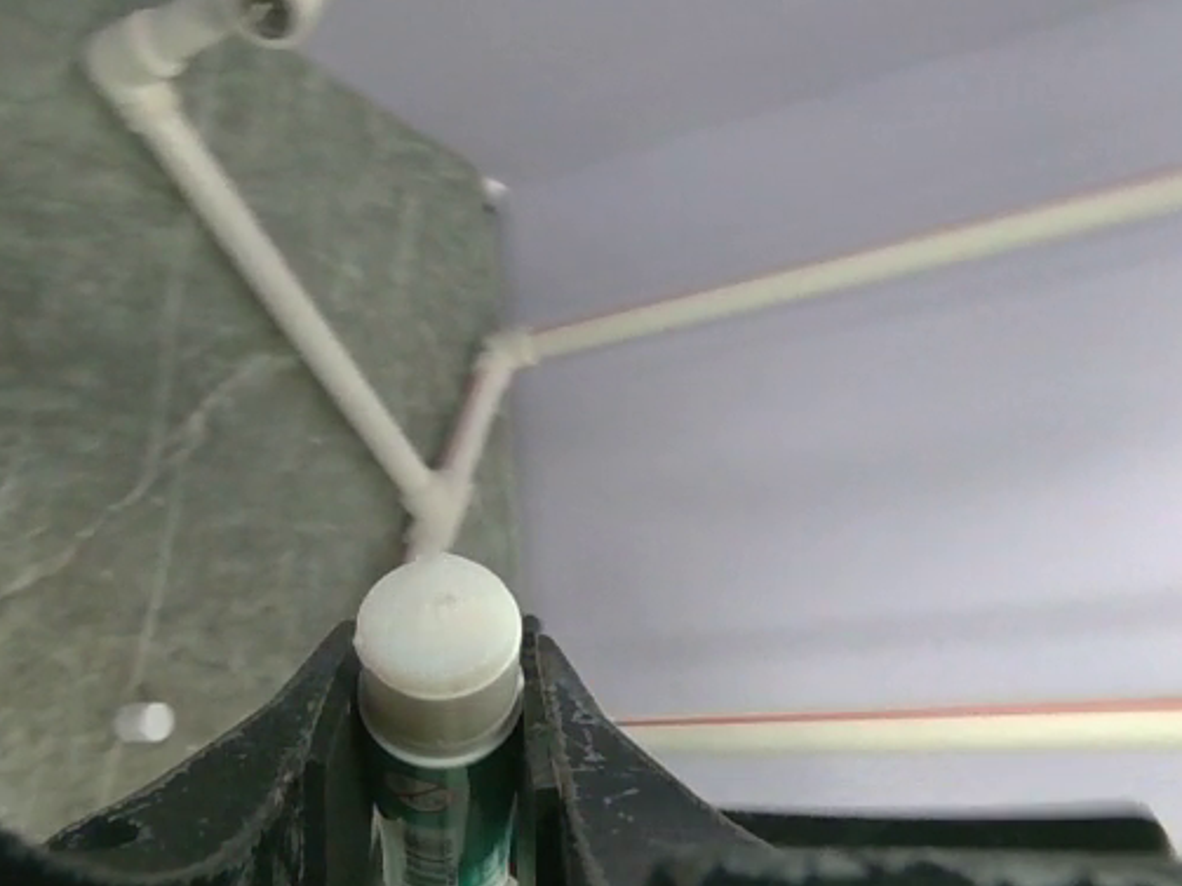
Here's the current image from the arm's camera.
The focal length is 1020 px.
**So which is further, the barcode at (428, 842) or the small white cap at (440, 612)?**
the barcode

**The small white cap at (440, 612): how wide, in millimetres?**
about 17 millimetres

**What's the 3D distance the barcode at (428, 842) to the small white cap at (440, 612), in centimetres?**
about 4.0 centimetres

